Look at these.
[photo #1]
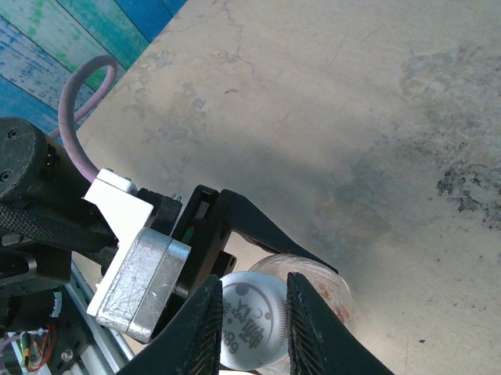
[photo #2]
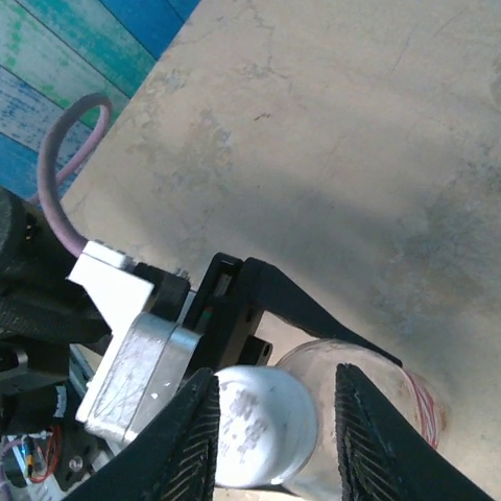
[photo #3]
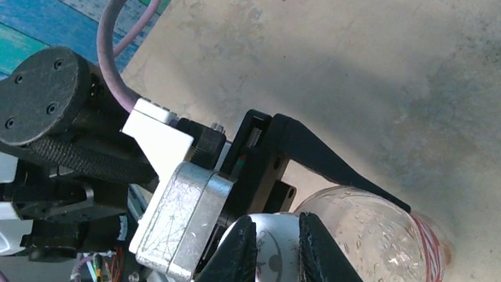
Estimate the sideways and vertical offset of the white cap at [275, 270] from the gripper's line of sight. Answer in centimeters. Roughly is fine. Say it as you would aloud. left: zero centimetres; down: one centimetre
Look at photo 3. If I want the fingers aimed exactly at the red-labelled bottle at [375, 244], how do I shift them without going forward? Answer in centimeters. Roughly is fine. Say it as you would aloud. right: five centimetres; down: five centimetres
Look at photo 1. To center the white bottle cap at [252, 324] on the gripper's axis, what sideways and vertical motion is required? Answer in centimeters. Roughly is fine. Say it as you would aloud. left: zero centimetres; down: one centimetre
